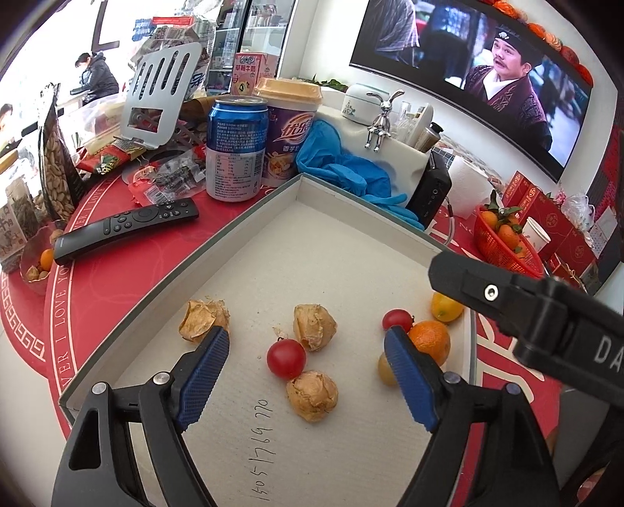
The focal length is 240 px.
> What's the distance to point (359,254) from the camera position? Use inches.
About 9.1 in.
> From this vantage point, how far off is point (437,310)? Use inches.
About 7.2 in.
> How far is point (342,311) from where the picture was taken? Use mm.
About 180 mm.
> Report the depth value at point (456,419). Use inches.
About 1.9 in.
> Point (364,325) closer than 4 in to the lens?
No.
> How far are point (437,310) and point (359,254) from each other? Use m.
About 0.092 m.
